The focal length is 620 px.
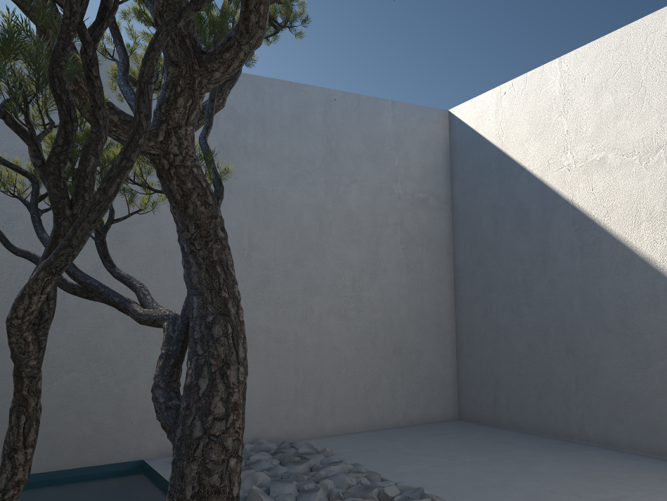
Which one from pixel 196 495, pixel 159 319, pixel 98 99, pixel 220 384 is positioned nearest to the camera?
pixel 98 99

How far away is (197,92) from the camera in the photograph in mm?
1395

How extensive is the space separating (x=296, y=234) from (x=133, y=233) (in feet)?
3.98

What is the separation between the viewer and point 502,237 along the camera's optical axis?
16.4 feet

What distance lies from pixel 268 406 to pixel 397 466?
1218mm

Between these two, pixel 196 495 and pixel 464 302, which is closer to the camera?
pixel 196 495

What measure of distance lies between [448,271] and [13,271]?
3.40m

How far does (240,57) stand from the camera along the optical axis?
1.35 meters

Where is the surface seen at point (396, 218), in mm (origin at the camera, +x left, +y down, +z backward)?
(-535, -268, -5275)

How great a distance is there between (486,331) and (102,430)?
119 inches

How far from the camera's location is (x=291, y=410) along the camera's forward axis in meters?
4.62

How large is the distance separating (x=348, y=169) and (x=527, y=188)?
4.62ft

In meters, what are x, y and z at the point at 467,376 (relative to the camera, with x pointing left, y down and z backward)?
(-1.16, 1.08, -5.29)

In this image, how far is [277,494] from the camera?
3107mm

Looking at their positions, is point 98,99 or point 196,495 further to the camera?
point 196,495

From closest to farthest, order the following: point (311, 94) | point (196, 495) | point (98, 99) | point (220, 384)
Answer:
point (98, 99)
point (196, 495)
point (220, 384)
point (311, 94)

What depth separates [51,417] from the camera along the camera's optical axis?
3.85 metres

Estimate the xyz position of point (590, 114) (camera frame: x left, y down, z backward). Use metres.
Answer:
(-1.76, -0.93, -4.32)

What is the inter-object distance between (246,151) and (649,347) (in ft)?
10.1

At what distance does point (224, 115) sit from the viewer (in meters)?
4.63

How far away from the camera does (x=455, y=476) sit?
11.2ft

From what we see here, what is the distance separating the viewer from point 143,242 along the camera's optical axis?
4.25 m

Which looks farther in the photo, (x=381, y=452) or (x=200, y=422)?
(x=381, y=452)
